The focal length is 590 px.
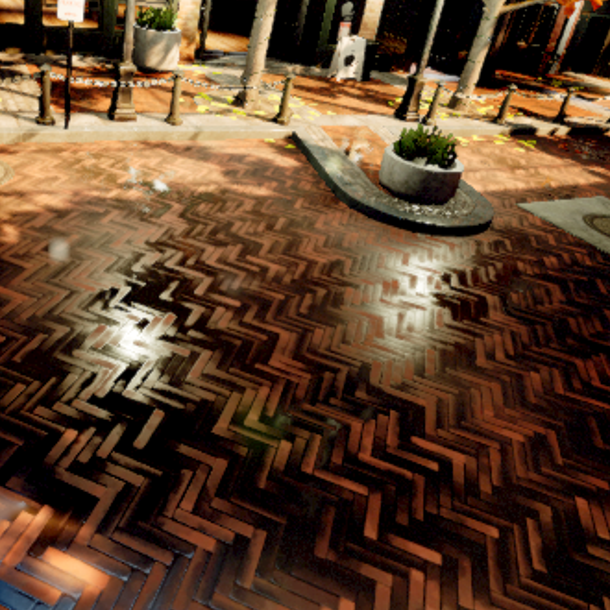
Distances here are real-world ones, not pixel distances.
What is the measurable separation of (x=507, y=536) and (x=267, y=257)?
10.6ft

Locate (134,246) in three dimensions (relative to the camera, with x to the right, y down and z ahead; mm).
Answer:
(-1733, -591, 5776)

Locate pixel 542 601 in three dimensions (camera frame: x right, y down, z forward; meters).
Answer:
(1.22, 1.53, 3.73)

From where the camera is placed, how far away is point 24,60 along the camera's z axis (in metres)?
10.4

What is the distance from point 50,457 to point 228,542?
116 cm

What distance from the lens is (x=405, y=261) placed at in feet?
22.3

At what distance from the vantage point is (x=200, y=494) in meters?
3.67

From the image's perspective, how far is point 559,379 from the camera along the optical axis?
554cm

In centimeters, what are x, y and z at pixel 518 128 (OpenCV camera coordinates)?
(442, -379, 1280)

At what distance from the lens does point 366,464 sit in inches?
165

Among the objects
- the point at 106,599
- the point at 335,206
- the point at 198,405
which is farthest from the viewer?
the point at 335,206

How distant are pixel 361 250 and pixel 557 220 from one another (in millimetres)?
3549

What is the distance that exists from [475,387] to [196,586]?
2829 mm

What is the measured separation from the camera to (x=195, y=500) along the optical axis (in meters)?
3.63

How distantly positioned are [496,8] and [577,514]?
436 inches

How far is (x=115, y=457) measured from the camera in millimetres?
3711

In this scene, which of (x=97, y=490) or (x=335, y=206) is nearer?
(x=97, y=490)

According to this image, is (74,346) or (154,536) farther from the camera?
(74,346)

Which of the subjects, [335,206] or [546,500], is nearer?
[546,500]

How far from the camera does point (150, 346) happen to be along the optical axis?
4.61 meters

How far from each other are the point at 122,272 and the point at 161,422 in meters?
1.85

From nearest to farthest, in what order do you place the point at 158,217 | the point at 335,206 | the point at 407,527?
the point at 407,527 < the point at 158,217 < the point at 335,206

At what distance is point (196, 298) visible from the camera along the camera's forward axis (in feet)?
17.4
